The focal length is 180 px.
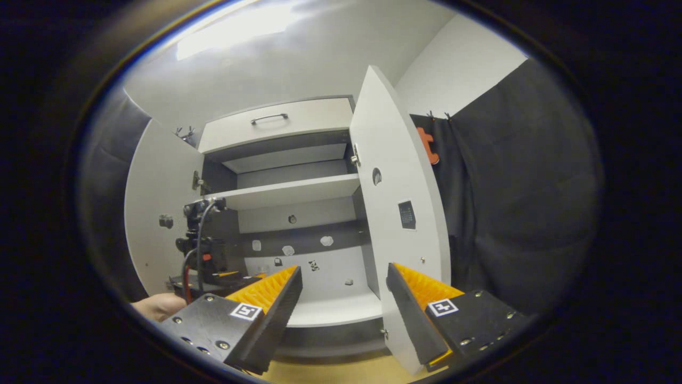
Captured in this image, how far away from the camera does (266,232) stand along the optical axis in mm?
628

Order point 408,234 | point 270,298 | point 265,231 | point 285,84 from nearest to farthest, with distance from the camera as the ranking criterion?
point 270,298 < point 408,234 < point 265,231 < point 285,84

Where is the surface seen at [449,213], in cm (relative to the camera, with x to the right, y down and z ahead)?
(62.7, 11.5, 84.5)

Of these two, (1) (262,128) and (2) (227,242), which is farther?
(2) (227,242)

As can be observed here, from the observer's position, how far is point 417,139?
183 mm

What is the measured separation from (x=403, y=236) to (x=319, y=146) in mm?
445

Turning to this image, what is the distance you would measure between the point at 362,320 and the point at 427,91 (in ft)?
6.672

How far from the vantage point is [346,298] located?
0.569 m

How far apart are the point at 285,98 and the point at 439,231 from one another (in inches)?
89.90

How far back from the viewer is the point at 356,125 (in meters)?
0.388

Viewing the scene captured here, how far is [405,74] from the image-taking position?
1546 millimetres

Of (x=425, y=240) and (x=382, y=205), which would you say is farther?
(x=382, y=205)

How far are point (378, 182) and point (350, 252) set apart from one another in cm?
44.2

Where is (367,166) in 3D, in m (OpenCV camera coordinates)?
(0.057, -0.075, 0.366)

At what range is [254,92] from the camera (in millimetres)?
1463

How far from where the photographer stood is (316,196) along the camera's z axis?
576mm

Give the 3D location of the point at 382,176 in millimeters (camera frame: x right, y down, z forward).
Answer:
(71, -40, 293)

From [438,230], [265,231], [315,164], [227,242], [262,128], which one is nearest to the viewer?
[438,230]

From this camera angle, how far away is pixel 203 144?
1.231ft

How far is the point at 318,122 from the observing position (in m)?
0.455

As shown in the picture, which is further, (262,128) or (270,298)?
(262,128)

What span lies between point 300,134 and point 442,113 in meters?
1.322

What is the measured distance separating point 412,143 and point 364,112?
192mm
